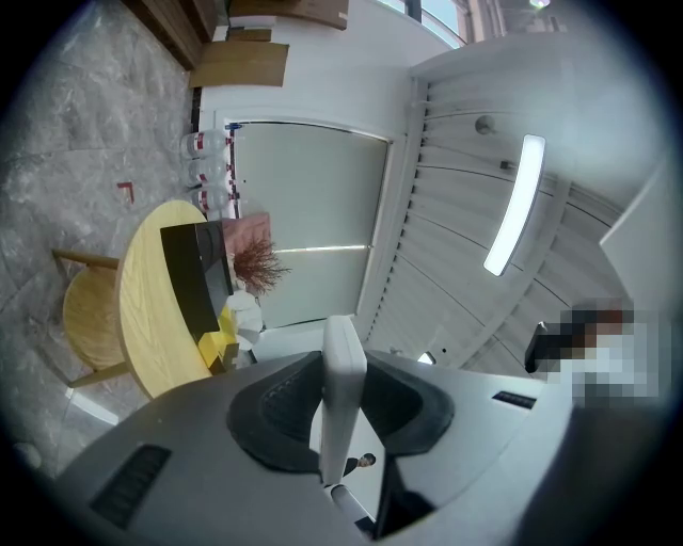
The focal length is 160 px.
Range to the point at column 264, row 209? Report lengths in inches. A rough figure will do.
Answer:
78 inches or so.
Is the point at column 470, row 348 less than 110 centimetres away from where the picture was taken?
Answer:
No.
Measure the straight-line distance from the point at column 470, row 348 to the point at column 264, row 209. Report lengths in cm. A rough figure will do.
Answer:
About 308 centimetres apart.
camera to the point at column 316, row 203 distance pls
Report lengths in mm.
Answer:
The camera is 2193 millimetres from the point at column 316, row 203.
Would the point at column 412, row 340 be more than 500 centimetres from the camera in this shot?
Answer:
No.
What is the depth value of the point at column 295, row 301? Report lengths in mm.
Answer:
3002 millimetres.
